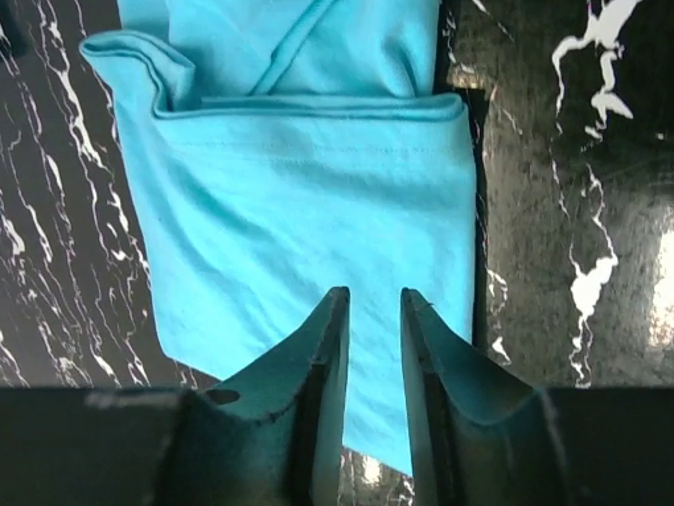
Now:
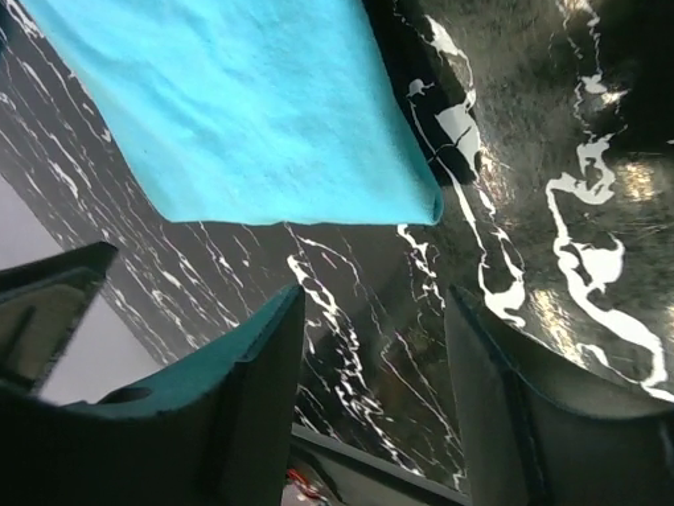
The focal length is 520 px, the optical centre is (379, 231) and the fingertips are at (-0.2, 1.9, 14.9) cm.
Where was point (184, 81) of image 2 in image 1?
[280, 319]
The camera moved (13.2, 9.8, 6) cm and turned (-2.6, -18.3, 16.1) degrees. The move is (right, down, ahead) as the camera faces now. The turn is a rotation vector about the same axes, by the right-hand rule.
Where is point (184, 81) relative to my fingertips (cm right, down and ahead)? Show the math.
Match in image 1: (280, 319)
Lens distortion: small
Without the rotation = (280, 319) rotated by (2.6, 18.3, -16.1) degrees = (470, 295)
Shift in x = 470 - 184 = 286 px
Pixels from centre = 470 - 379 = 91 px
Depth = (focal length × move right - pixels from centre × move ahead) / shift = (520 × 13.2 - 91 × 6) / 286 = (6864 - 546) / 286 = 6318 / 286 = 22.1 cm
Right of the camera ≈ -8.4 cm
Down from the camera ≈ -6.5 cm
From the fingertips = (right, down, depth) - fingertips = (-8.4, -6.5, 22.1) - (-0.2, 1.9, 14.9) = (-8.2, -8.4, 7.2) cm
Would closing now pinch that exact spot? no
